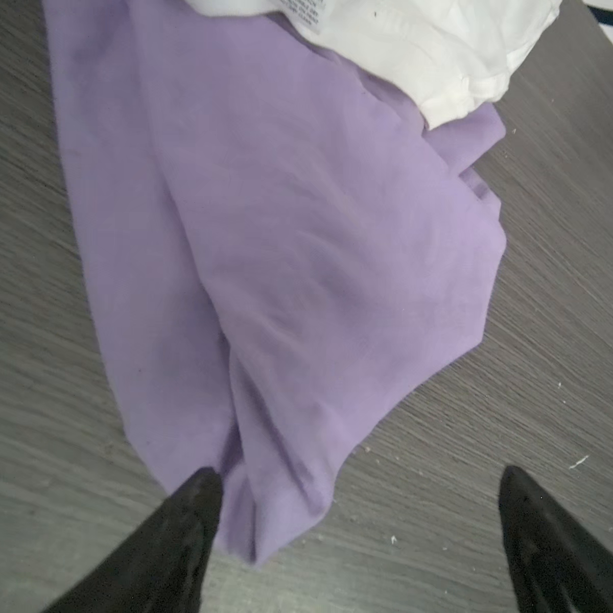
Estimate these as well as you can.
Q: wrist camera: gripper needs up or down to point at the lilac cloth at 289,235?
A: up
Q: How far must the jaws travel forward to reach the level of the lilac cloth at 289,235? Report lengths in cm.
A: around 7 cm
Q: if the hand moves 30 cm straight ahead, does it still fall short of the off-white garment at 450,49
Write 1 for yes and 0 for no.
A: 0
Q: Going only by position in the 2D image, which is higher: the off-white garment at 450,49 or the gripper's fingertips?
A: the off-white garment at 450,49
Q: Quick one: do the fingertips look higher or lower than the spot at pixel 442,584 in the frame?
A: higher
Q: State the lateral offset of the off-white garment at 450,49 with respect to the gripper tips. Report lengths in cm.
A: right 5 cm
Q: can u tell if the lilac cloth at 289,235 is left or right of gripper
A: left
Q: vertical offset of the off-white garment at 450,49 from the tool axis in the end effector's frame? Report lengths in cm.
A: up 11 cm
